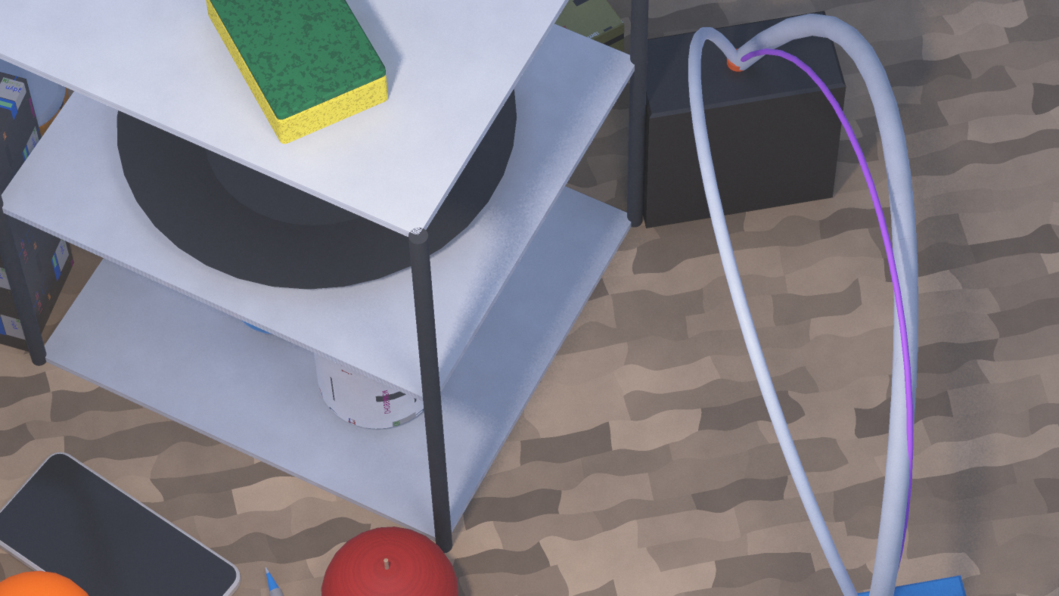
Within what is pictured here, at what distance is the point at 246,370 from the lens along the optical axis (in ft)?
6.977

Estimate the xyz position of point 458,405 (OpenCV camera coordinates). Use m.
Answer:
(-0.046, 0.069, 2.111)

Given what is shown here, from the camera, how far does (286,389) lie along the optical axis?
2119 millimetres

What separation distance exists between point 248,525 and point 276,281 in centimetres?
21.5

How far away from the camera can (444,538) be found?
2048 millimetres

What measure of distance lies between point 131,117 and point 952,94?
58.2cm

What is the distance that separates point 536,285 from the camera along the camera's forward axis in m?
2.156

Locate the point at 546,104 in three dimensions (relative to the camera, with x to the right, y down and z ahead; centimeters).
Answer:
(1.0, -11.8, 200.8)

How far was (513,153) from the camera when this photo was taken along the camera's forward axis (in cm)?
199.0

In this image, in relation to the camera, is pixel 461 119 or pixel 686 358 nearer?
pixel 461 119

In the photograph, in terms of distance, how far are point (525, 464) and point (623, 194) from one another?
0.212m

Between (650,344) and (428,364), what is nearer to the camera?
(428,364)

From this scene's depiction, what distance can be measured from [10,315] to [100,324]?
6.7 cm

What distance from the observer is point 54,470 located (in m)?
2.089

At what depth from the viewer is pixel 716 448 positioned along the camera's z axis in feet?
6.888

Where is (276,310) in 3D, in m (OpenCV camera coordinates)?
(-0.149, 0.007, 1.937)

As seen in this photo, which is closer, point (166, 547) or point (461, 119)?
point (461, 119)

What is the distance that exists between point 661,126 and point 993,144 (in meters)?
0.265

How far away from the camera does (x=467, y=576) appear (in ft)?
6.746

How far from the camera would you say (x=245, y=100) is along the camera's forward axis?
1792mm

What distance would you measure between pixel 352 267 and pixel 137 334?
0.259 metres
